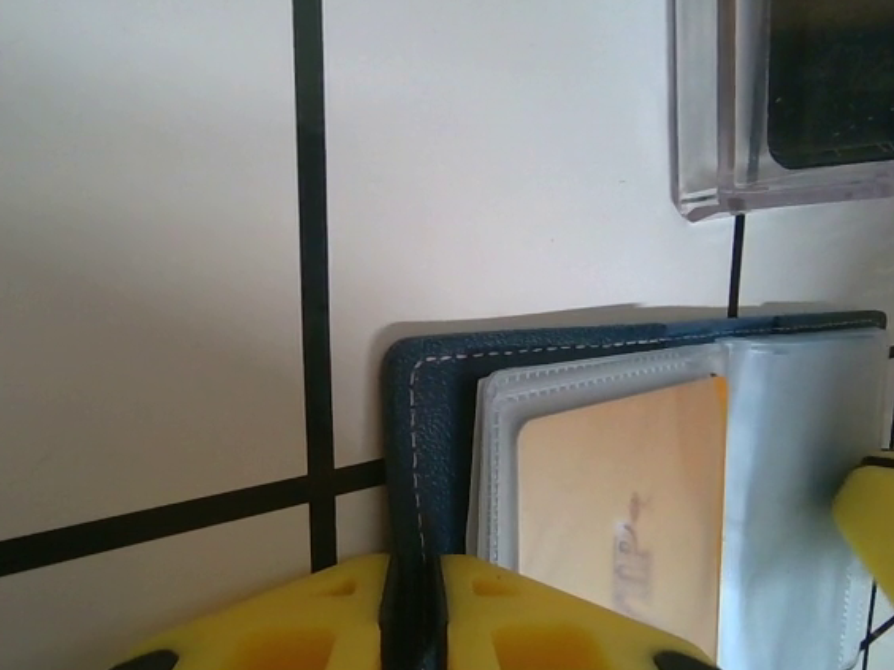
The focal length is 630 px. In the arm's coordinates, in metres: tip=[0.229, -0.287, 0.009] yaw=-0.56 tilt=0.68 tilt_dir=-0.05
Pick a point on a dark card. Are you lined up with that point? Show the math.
Dark card: pixel (837, 67)
Spot straight below the gripper: (415, 583)
Offset right in the image ~ 0.083 m
Offset up in the image ~ 0.083 m
Image right, in the arm's axes = (cos(yaw), sin(yaw)) = (cos(-0.56), sin(-0.56)) = (0.847, -0.531)
Image up, in the arm's axes = (-sin(yaw), cos(yaw)) = (0.531, 0.847)
Move = offset right * image right + offset up * image up = 0.083 * (0.847, -0.531) + 0.083 * (0.531, 0.847) = (0.114, 0.026) m
Target = tip + move = (0.229, -0.287) + (0.114, 0.026) = (0.343, -0.261) m
Length of the move = sqrt(0.114**2 + 0.026**2) = 0.117 m
Lined up (within 0.02 m)? 0.117 >= 0.02, so no
